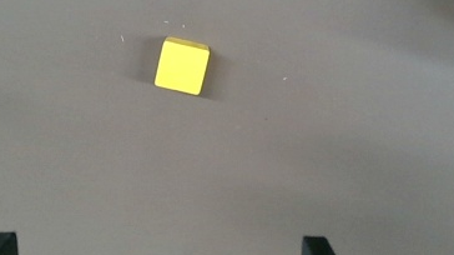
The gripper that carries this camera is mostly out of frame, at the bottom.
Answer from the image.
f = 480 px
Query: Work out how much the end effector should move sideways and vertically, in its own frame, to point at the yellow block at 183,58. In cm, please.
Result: right by 0.1 cm, up by 3.4 cm
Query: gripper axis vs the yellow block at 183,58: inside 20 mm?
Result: nope
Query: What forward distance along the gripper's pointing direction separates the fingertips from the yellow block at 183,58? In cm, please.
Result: 35.3 cm
